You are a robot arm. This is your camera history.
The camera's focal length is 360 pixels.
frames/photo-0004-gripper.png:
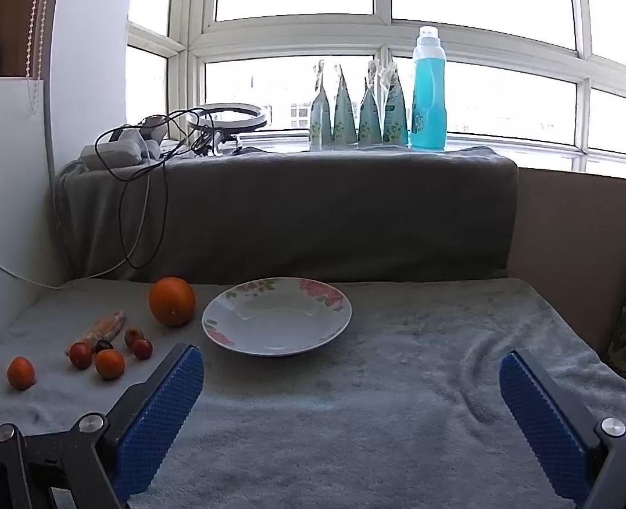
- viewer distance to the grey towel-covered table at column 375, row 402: 0.306 m
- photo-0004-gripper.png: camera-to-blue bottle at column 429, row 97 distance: 0.741 m
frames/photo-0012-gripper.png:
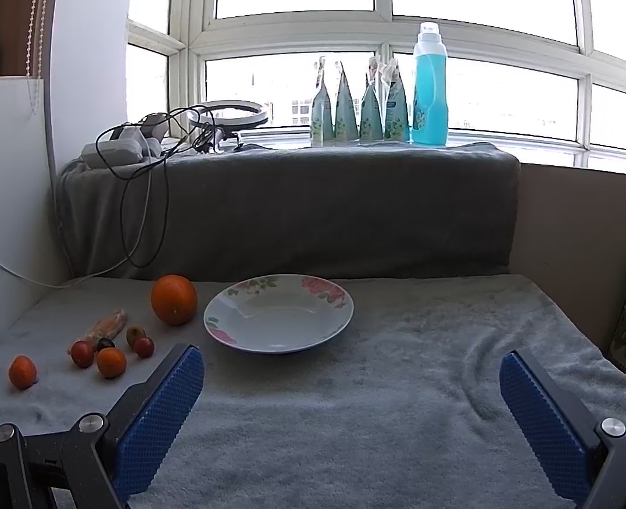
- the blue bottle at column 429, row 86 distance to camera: 0.732 m
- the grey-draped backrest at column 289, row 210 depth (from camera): 0.538 m
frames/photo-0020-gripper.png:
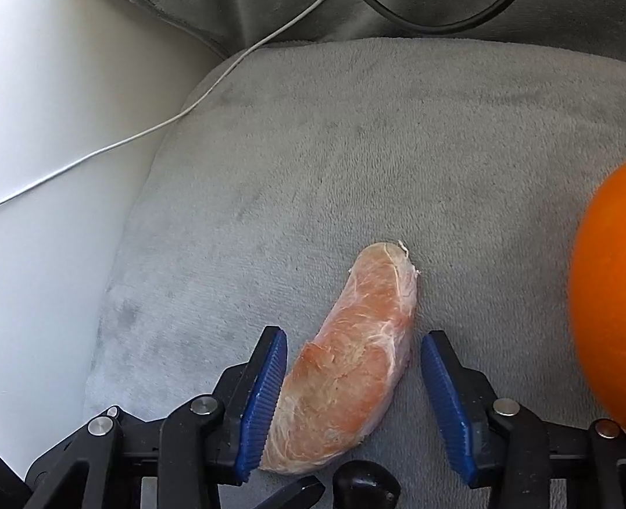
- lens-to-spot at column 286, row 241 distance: 0.159 m
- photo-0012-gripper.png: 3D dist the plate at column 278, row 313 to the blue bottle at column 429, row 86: 0.618 m
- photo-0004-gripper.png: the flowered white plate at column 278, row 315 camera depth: 0.461 m
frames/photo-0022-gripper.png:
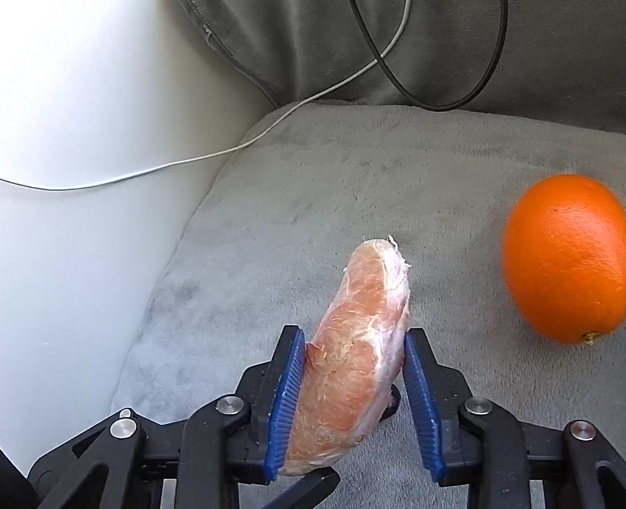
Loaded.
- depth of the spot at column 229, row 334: 0.244 m
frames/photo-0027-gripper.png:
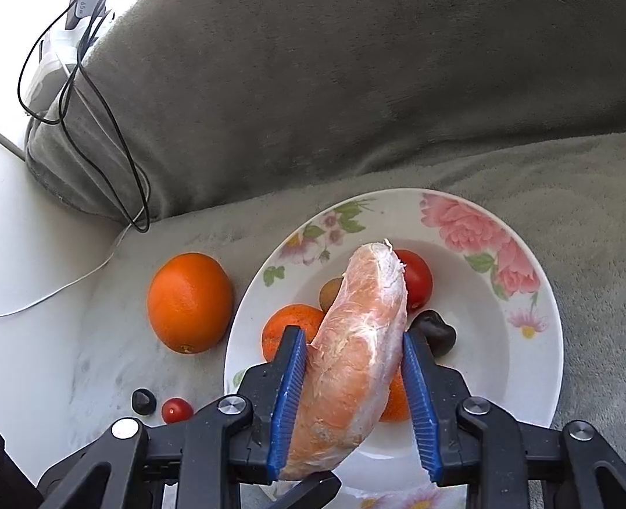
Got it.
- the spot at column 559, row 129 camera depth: 0.176 m
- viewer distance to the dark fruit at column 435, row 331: 0.154 m
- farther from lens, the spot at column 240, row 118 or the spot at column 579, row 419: the spot at column 240, row 118
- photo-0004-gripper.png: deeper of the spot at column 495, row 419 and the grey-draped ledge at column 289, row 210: the grey-draped ledge at column 289, row 210
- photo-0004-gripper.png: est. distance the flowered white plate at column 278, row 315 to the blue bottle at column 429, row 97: 0.607 m
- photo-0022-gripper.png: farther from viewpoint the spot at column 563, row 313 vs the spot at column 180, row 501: the spot at column 563, row 313
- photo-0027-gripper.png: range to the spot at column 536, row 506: 0.104 m
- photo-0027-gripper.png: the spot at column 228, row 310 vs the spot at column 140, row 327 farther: the spot at column 140, row 327
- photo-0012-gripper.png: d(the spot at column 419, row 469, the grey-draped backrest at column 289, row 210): 0.402 m
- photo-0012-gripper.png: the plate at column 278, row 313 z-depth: 0.459 m
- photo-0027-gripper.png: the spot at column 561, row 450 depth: 0.058 m
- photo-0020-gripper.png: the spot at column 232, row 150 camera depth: 0.199 m
